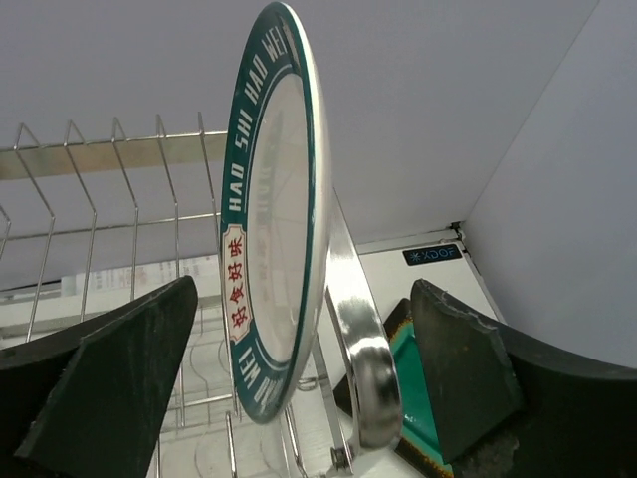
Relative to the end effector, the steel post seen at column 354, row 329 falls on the right.
